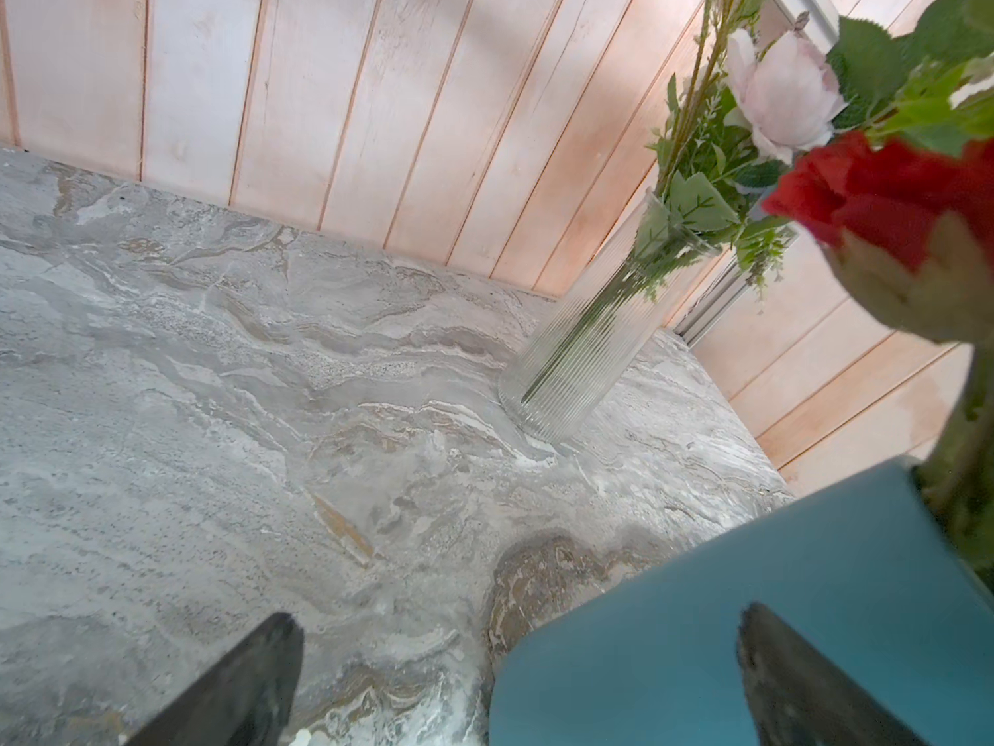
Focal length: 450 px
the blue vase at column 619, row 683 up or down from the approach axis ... down
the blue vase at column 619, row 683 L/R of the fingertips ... right
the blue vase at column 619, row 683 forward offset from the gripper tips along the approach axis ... 45 mm
